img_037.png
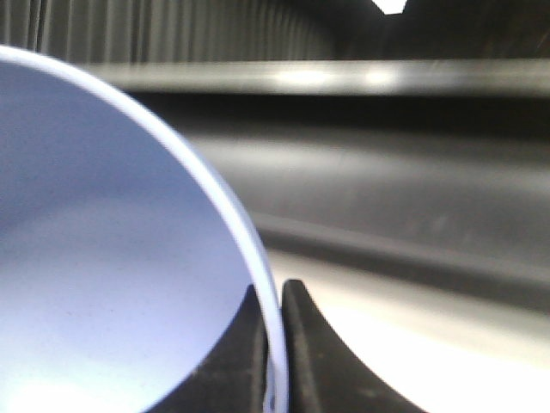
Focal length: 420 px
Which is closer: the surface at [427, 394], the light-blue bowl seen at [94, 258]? The light-blue bowl seen at [94, 258]
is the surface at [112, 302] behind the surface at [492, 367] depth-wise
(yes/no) No
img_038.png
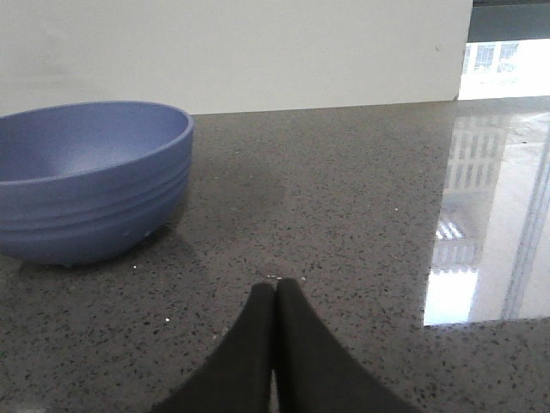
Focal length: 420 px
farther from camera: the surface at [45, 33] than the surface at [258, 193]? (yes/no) Yes
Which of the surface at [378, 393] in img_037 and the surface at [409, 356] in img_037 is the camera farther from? The surface at [409, 356] in img_037
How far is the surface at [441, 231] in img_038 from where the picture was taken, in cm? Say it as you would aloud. Twenty-eight centimetres
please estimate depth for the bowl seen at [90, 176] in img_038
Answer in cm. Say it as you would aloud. Twenty centimetres
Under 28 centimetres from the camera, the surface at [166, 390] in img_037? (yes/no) Yes
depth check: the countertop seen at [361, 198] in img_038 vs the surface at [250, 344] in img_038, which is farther The countertop seen at [361, 198] in img_038
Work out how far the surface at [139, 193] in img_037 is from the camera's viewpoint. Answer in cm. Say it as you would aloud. Fourteen centimetres
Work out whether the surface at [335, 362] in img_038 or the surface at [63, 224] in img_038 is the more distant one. The surface at [63, 224] in img_038
